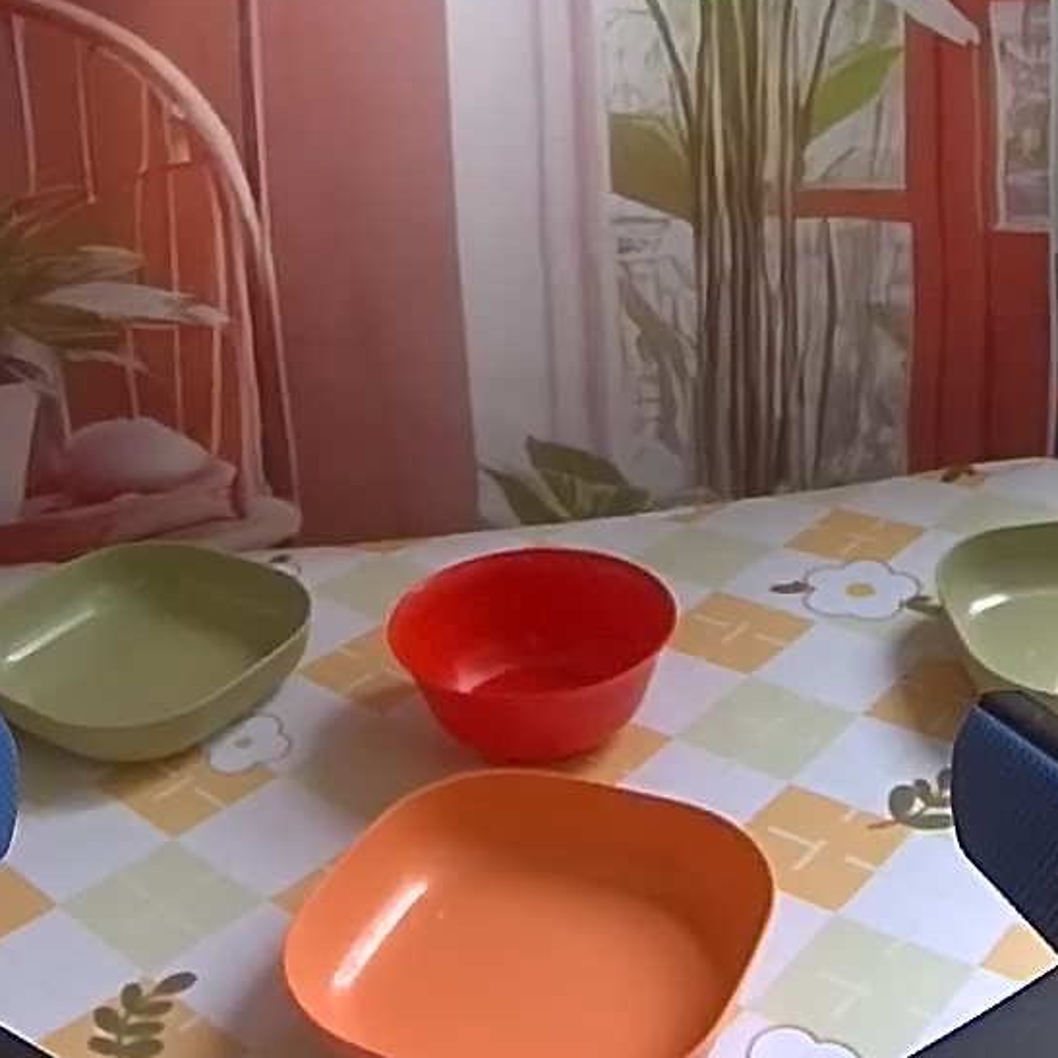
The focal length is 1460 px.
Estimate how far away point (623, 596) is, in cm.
61.9
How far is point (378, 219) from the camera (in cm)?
84.1
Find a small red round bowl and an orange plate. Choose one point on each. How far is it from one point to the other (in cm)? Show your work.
Small red round bowl: pixel (567, 625), depth ≈ 63.3 cm
Orange plate: pixel (525, 931), depth ≈ 47.9 cm
Offset across the image ≈ 8.5 cm
Depth offset = 63.3 - 47.9 = 15.4 cm
Distance = √(offset across the image² + depth offset²) = √(8.5² + 15.4²) = 17.6 cm
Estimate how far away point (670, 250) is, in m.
0.880
